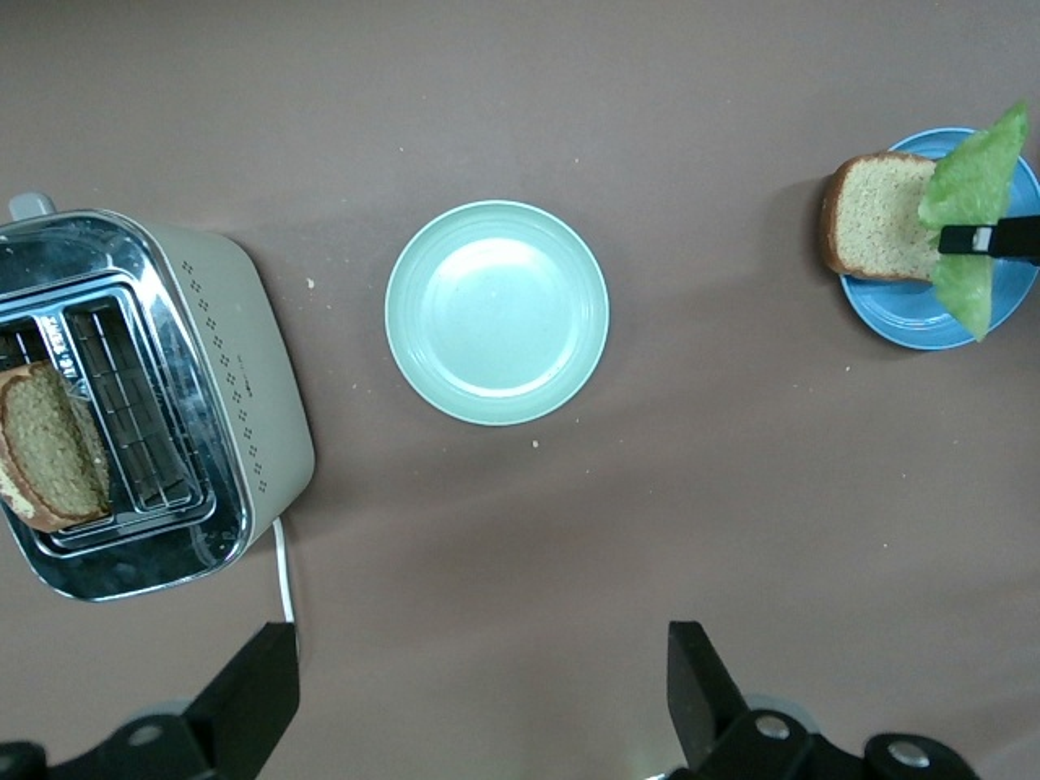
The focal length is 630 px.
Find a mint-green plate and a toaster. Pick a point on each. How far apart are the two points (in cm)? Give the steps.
Mint-green plate: at (496, 293), depth ≈ 57.5 cm
Toaster: at (153, 317), depth ≈ 39.1 cm
Gap across the image ≈ 21.1 cm
Depth gap = 57.5 − 39.1 = 18.4 cm
Distance = √(gap across the image² + depth gap²) = √(21.1² + 18.4²) = 28.0 cm
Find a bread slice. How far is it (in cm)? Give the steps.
Location: (52, 450)
Edges: (54, 369), (54, 530)
Apparent span = 530 − 369 = 161 px
Physical span ≈ 10.3 cm
Depth = focal length × physical span ÷ apparent span = 630 × 10.3 ÷ 161 = 40.3 cm
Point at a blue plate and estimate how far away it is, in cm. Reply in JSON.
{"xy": [904, 312], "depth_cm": 59.5}
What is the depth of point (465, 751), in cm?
65.8
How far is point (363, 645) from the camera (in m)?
0.631
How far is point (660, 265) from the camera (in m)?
0.586
